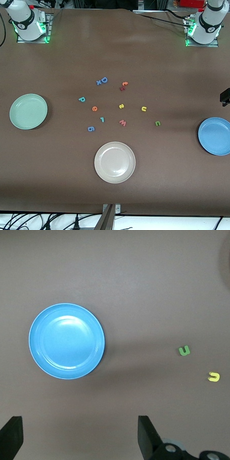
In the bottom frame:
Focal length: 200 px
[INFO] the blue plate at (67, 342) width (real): 0.202 meters
